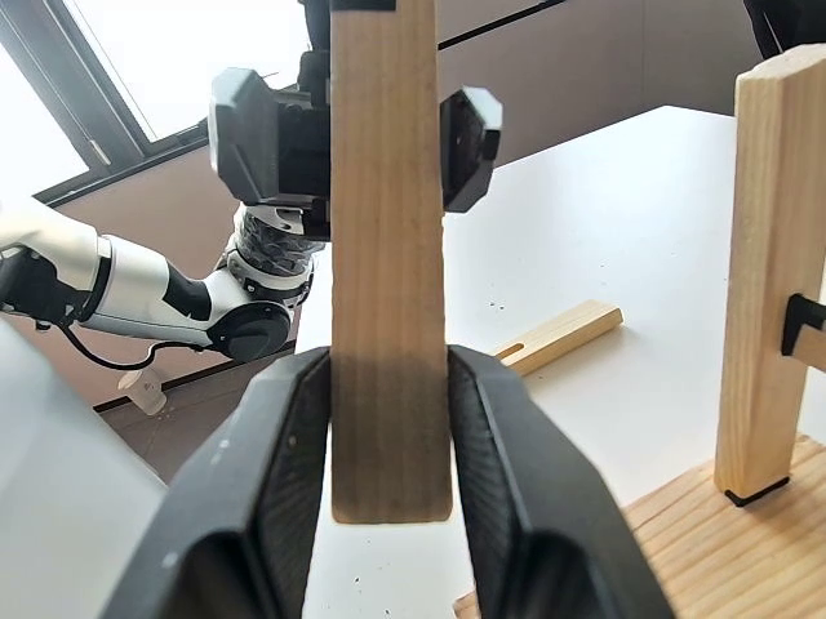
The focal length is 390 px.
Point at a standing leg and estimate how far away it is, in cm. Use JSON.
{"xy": [775, 259], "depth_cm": 15.5}
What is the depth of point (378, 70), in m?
0.104
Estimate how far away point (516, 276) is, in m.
0.482
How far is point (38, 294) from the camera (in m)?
0.271
